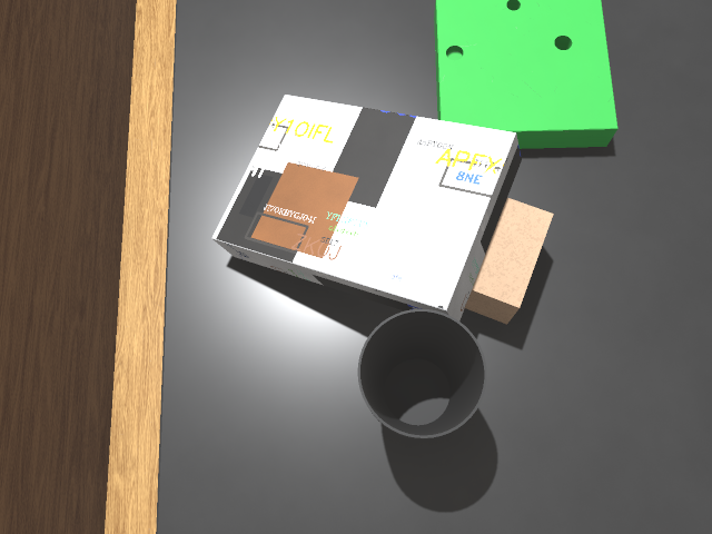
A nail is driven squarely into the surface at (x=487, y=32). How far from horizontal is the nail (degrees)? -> 90
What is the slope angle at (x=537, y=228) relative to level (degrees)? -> 0
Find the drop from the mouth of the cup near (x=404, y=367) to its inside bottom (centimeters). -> 10
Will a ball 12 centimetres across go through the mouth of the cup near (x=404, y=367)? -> No.
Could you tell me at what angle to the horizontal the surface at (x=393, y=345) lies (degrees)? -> 82
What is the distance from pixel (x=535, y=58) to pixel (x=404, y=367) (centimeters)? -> 25
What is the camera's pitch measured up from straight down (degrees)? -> 18
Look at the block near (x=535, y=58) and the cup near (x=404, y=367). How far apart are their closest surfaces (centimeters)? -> 15
